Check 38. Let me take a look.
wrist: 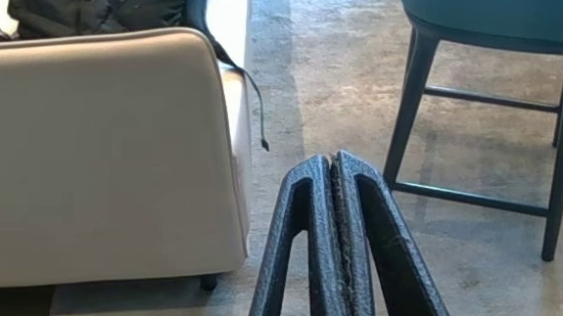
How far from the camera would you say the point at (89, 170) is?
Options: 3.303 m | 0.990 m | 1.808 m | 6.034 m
0.990 m
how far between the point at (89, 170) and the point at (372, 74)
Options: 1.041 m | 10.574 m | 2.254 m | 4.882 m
1.041 m
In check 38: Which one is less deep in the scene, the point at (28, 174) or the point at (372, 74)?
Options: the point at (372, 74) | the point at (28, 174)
the point at (28, 174)
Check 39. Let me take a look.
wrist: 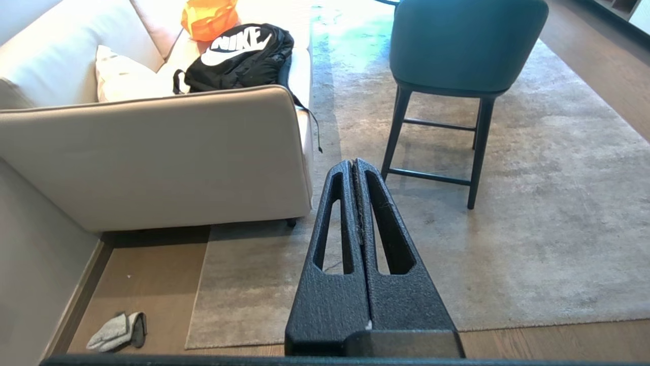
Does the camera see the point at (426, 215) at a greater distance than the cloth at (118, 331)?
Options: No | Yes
Yes
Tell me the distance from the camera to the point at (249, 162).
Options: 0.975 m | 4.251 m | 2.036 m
0.975 m
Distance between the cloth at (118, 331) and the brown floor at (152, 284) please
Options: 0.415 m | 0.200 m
0.200 m
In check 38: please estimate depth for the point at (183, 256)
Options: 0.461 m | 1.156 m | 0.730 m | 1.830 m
1.156 m
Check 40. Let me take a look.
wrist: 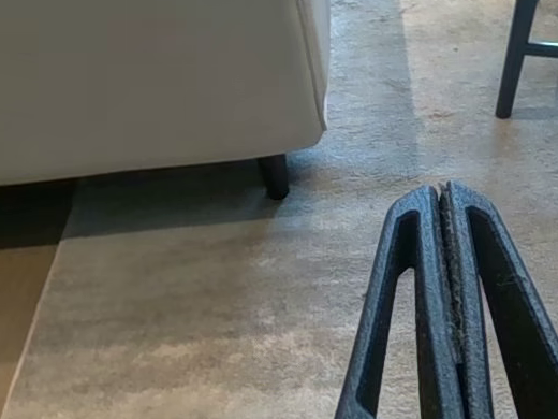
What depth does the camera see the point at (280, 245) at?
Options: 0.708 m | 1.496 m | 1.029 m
1.029 m
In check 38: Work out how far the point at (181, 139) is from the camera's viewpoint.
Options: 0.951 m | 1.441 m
0.951 m
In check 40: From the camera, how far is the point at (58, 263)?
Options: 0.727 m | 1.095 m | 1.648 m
1.095 m
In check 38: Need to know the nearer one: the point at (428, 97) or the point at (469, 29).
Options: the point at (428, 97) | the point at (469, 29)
the point at (469, 29)
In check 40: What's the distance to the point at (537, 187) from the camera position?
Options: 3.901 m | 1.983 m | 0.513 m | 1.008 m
1.008 m
